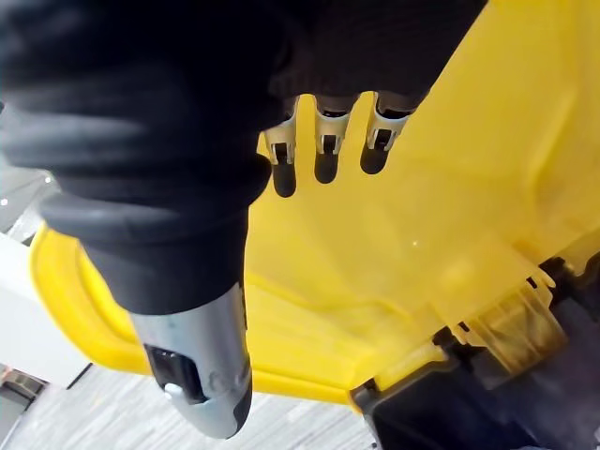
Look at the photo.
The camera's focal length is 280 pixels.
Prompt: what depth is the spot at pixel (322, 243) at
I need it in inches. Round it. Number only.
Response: 9

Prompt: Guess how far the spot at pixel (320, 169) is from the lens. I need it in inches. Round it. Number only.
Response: 7

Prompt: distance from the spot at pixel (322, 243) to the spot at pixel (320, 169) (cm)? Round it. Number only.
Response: 8

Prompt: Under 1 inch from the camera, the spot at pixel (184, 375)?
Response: Nope.

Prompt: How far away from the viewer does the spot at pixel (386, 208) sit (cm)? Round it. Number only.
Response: 24

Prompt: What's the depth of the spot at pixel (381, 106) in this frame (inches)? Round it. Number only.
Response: 5

